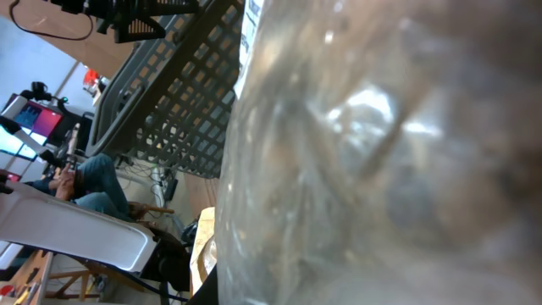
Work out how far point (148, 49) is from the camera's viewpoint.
It's roughly 27.2 in from the lens.
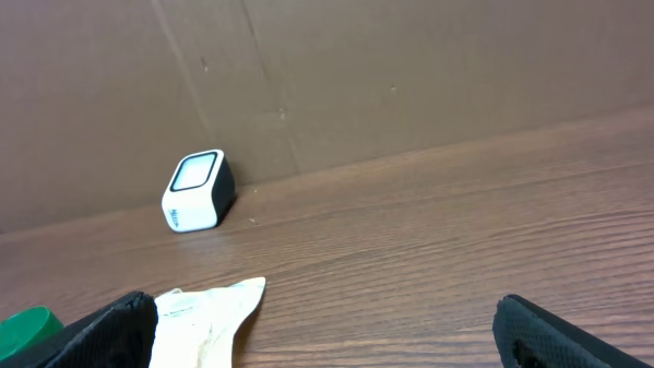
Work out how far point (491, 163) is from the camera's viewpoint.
It's roughly 20.0 in from the lens.
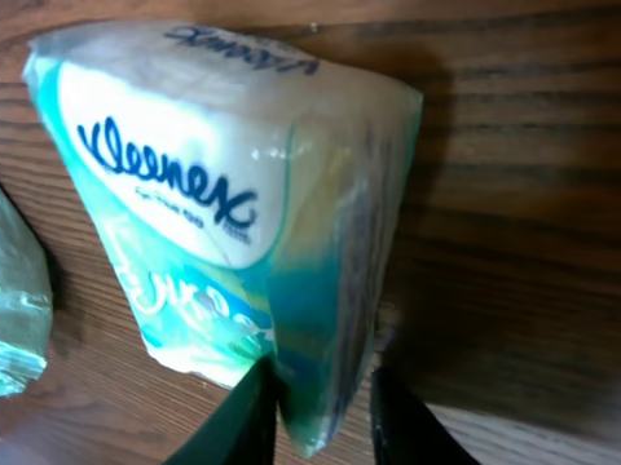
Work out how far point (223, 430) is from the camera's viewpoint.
It's roughly 2.5 in from the lens.
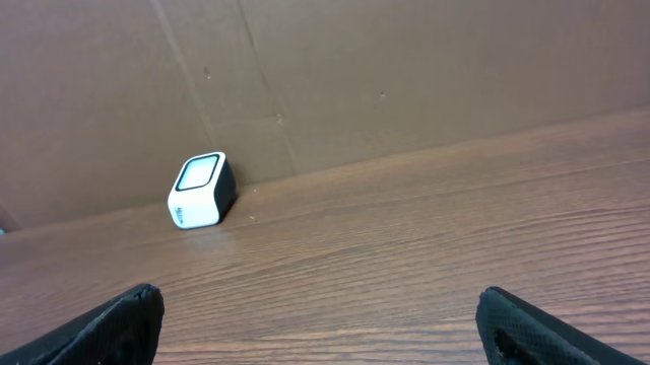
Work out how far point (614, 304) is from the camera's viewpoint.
It's roughly 10.1 in from the lens.
